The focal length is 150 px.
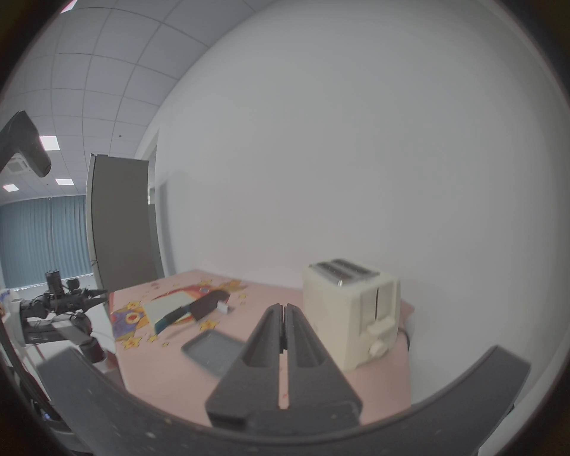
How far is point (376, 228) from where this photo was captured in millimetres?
430

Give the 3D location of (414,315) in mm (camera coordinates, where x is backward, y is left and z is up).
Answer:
(-373, -433, -293)

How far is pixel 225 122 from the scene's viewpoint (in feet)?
2.419

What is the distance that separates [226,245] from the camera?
31.03 inches

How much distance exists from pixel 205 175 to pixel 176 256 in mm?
798

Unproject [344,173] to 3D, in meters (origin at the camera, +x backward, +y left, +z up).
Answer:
(-0.471, -0.197, 0.176)

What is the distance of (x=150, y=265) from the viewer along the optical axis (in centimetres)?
98.5

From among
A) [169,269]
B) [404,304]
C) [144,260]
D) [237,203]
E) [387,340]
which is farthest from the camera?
[169,269]

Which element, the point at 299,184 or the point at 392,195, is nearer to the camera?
the point at 392,195

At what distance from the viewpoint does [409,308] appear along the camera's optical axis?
1.265ft

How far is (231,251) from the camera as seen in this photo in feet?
2.527

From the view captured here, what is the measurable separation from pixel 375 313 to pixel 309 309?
0.551ft

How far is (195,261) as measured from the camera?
991 mm

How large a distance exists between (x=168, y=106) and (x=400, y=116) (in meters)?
2.343

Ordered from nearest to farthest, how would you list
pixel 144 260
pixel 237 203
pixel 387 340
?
pixel 387 340, pixel 237 203, pixel 144 260

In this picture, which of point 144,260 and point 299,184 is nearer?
point 299,184

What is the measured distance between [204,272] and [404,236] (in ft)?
3.400

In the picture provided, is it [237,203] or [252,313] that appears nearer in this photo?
[252,313]

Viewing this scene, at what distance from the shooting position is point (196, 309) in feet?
1.297

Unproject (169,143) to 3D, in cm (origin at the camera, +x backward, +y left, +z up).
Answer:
(-116.9, 111.8, 82.0)

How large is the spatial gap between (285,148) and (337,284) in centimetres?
52.8

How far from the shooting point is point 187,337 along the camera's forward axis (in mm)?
312

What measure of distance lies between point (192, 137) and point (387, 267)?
1.382m
